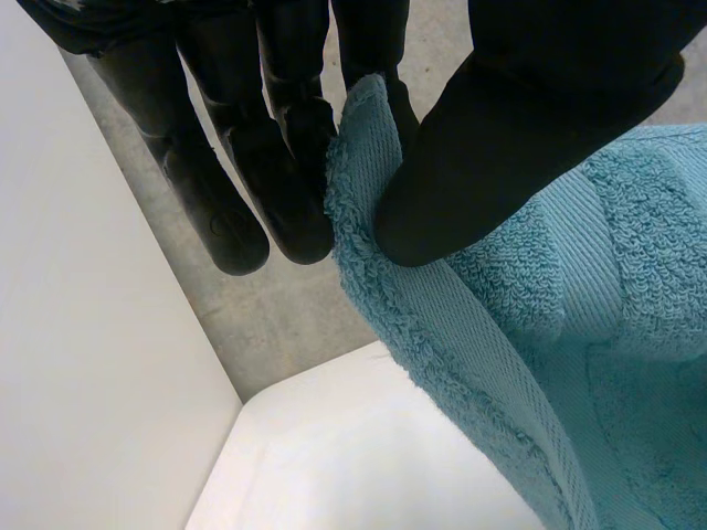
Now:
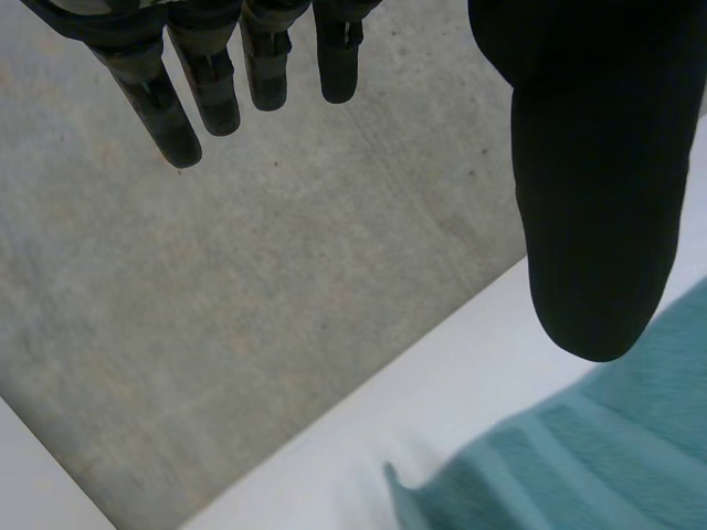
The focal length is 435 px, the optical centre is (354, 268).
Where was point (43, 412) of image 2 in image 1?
[182, 259]
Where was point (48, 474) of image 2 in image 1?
[182, 309]
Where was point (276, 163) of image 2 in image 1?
[428, 70]
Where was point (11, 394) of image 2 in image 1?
[161, 238]
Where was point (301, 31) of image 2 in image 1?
out of view
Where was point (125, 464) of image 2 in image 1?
[238, 320]
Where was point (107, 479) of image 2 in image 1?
[222, 329]
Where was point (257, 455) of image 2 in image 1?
[349, 344]
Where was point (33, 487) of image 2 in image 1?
[173, 315]
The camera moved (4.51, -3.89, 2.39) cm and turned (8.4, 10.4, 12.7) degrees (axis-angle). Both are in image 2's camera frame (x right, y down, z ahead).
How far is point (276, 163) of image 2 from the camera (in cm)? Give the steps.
Match in image 1: (428, 70)
Lens distortion: small
With the camera's turn undone = (428, 70) rotated by (-8.4, -10.4, -12.7) degrees = (311, 141)
Disparity in x = 311 - 276 = 35 px
Pixels from centre = 311 - 354 = -43 px
Depth = (focal length · move right - pixels from centre · move ahead) / disparity = (435 · 4.51 - (-43) · 2.39) / 35 = (1961.85 - (-102.77)) / 35 = 2064.62 / 35 = 59.0 cm
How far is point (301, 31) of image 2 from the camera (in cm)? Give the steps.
Match in image 1: out of view, so can't triangulate
Depth by eye ≈ 58.3 cm
